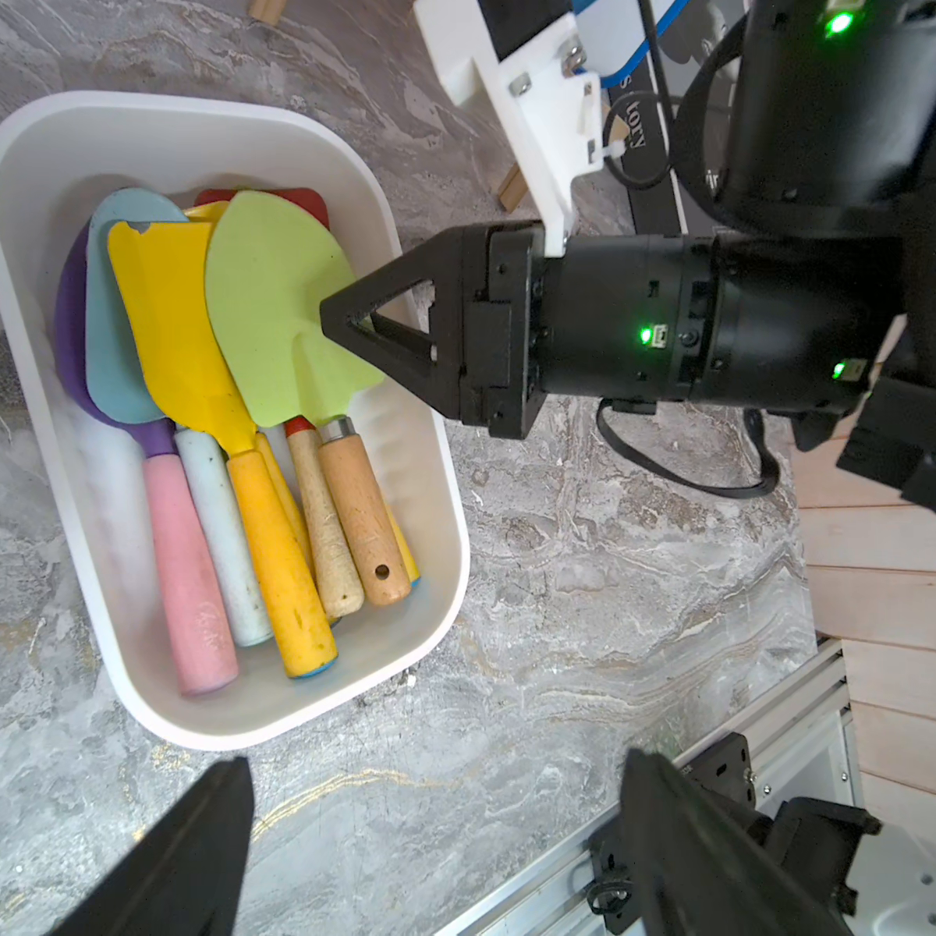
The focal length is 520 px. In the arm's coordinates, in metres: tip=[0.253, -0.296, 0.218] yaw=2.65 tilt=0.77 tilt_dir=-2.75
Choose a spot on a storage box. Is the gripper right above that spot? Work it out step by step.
Storage box: at (221, 704)
Going straight down, the gripper lands at: (241, 630)
Offset right in the image ≈ -0.010 m
Offset up in the image ≈ -0.026 m
Image right, in the arm's axes = (cos(yaw), sin(yaw)) = (cos(2.65), sin(2.65)) = (-0.882, 0.472)
Image up, in the arm's axes = (-sin(yaw), cos(yaw)) = (-0.472, -0.882)
Move = offset right × image right + offset up × image up = -0.010 × (-0.882, 0.472) + (-0.026) × (-0.472, -0.882) = (0.021, 0.018) m
New position = tip + move = (0.253, -0.296) + (0.021, 0.018) = (0.274, -0.278) m
Distance to move = √(0.021² + 0.018²) = 0.028 m
Lined up (within 0.02 m)? 0.028 ≥ 0.02, so no
